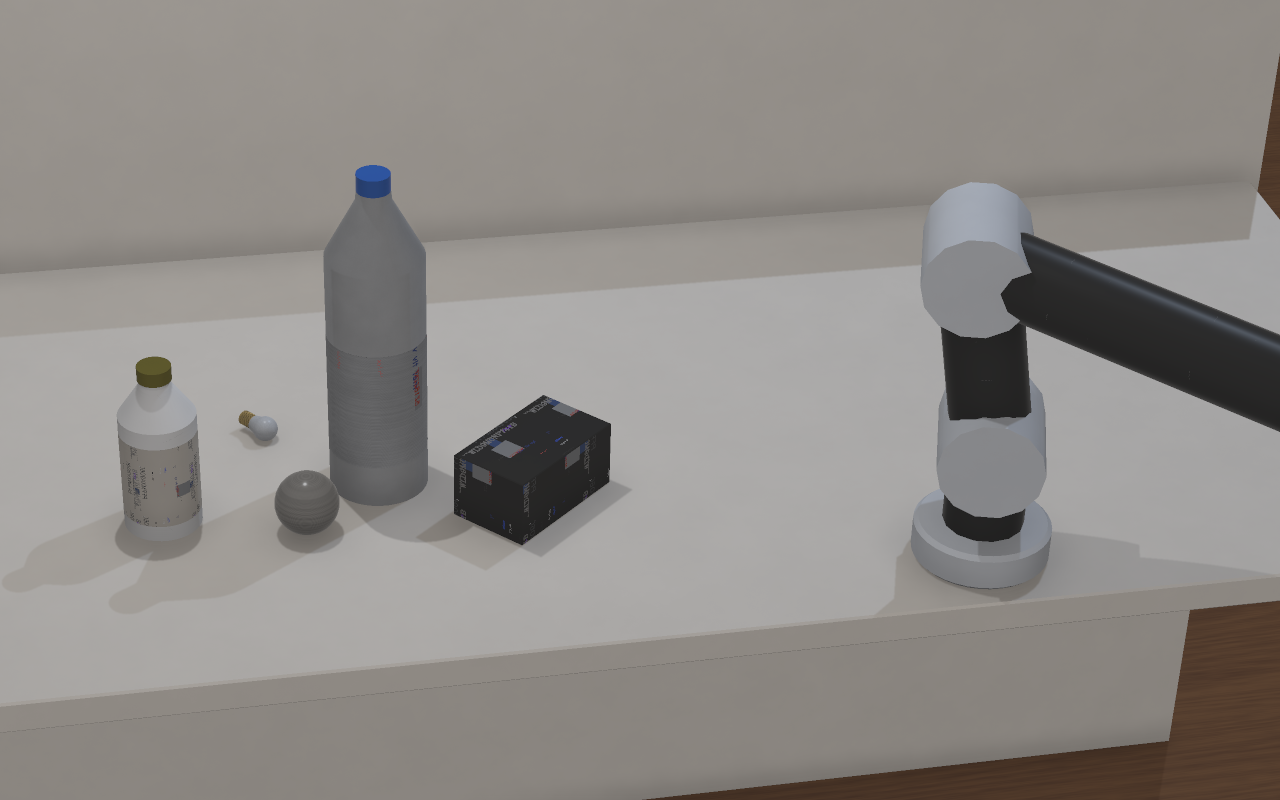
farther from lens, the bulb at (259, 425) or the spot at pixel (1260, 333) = the bulb at (259, 425)
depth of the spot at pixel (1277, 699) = 370 centimetres
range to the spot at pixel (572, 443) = 261 centimetres
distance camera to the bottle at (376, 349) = 254 centimetres
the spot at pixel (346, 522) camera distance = 261 centimetres
